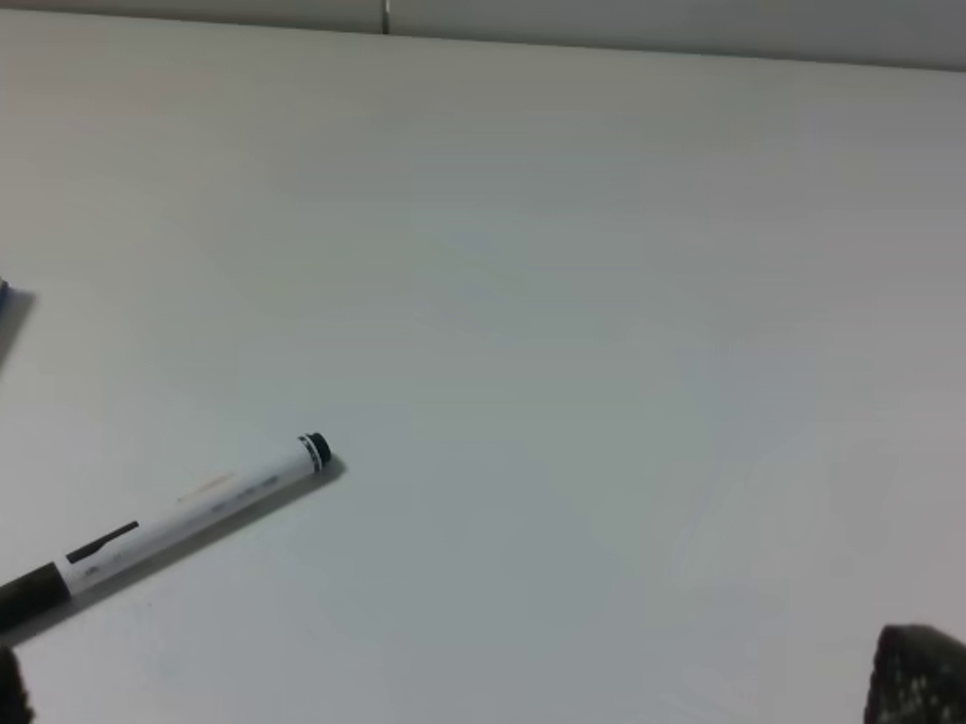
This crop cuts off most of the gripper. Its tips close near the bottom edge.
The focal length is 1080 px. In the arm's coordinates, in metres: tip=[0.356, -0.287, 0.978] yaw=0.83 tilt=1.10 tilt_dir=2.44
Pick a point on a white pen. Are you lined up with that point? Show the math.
White pen: pixel (53, 585)
Spot straight below the gripper: below the image
Offset right in the image ≈ -0.150 m
Offset up in the image ≈ 0.165 m
Image right, in the arm's axes = (cos(yaw), sin(yaw)) = (cos(0.83), sin(0.83)) = (0.675, 0.738)
Image up, in the arm's axes = (-sin(yaw), cos(yaw)) = (-0.738, 0.675)
Move = offset right × image right + offset up × image up = -0.150 × (0.675, 0.738) + 0.165 × (-0.738, 0.675) = (-0.223, 0.001) m
New position = tip + move = (0.356, -0.287) + (-0.223, 0.001) = (0.133, -0.286) m
Distance to move = √((-0.223)² + 0.001²) = 0.223 m
Lined up (within 0.02 m)? 0.223 ≥ 0.02, so no
